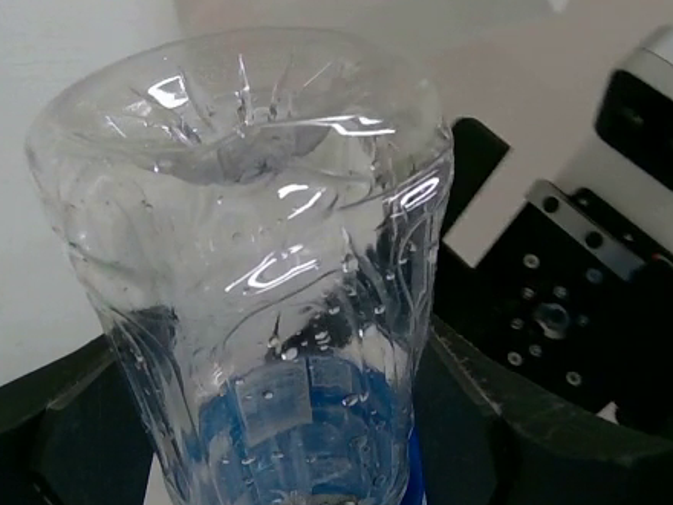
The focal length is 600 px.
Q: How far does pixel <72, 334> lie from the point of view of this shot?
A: 38.2cm.
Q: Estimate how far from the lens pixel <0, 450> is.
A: 6.9cm.
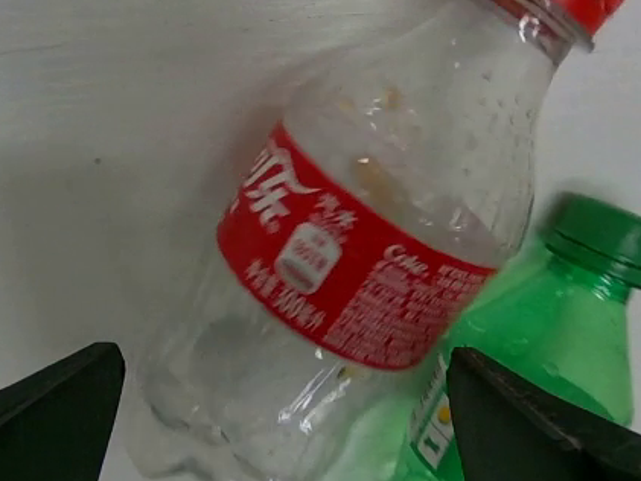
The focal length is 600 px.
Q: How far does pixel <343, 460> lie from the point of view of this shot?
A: 23.6cm.
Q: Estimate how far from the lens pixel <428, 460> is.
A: 18.0cm.
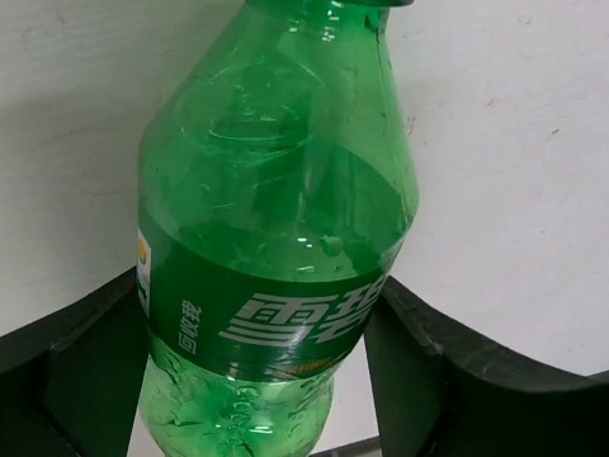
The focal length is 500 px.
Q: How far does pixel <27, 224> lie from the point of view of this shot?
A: 13.5cm.
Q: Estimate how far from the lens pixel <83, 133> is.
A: 12.2cm.
